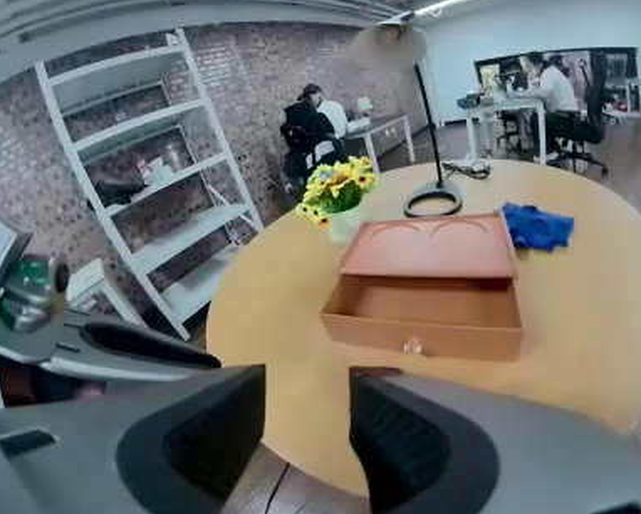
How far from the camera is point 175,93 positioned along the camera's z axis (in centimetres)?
190.1

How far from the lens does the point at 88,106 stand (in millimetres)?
1373

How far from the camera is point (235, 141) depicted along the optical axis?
2.518 metres

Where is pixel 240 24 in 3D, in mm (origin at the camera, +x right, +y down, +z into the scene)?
(-905, -2709, 2215)

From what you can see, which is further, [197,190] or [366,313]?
[197,190]

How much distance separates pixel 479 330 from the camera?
238 millimetres

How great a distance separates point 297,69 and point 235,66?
0.987 meters

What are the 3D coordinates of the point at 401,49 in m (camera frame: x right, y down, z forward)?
(0.168, -0.411, 0.408)

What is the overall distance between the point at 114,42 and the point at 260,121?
173.1 cm

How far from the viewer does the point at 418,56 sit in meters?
0.409

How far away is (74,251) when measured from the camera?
1.544 meters

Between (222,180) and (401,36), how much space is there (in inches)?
91.93

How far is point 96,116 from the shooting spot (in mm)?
1467

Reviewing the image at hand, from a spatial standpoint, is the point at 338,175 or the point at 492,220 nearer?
the point at 492,220

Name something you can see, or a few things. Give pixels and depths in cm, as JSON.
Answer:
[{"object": "box", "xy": [428, 306], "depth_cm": 35.5}]

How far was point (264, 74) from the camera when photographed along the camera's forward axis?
2.595 meters

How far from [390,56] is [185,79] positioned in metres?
2.456

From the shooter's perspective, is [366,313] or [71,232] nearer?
[366,313]
